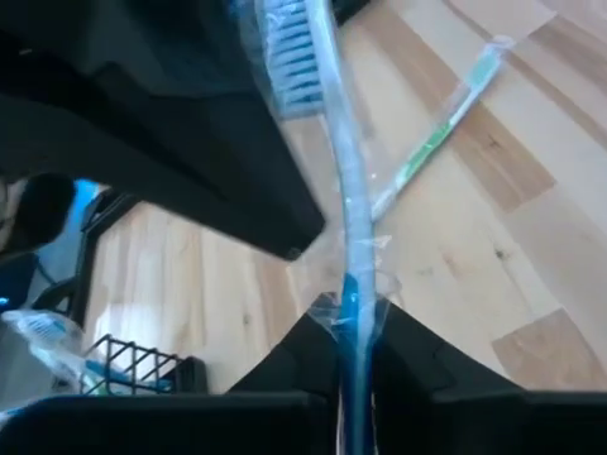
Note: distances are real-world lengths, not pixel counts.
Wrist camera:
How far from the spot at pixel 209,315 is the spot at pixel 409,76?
Approx. 32 cm

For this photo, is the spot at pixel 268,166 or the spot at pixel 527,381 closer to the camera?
The spot at pixel 268,166

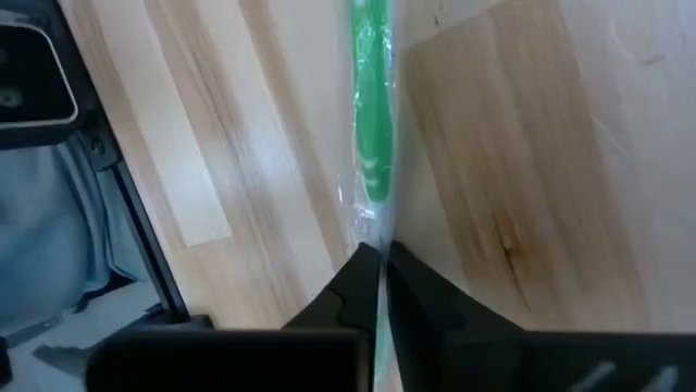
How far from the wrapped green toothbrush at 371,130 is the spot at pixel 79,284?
Approx. 69 cm

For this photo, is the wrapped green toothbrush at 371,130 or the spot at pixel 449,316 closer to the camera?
The spot at pixel 449,316

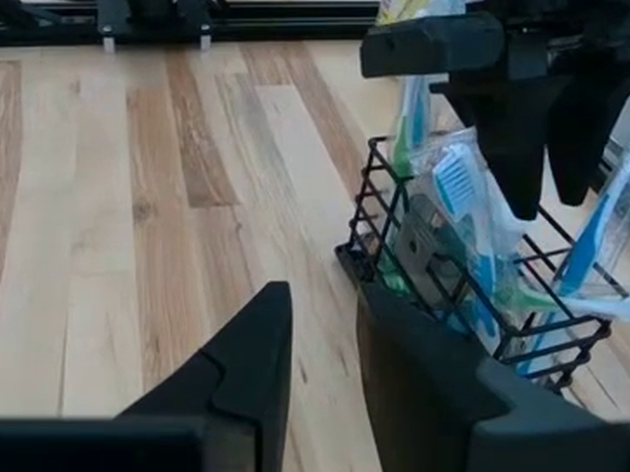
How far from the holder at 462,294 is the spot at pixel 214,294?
Approx. 16 cm

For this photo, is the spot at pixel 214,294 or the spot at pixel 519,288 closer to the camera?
The spot at pixel 519,288

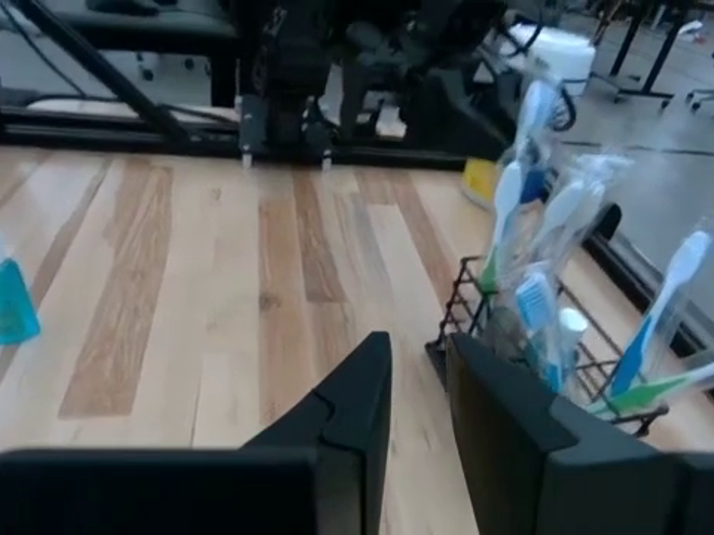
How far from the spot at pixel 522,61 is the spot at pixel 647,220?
Approx. 269 cm

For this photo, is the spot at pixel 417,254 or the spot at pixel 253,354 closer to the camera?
The spot at pixel 253,354

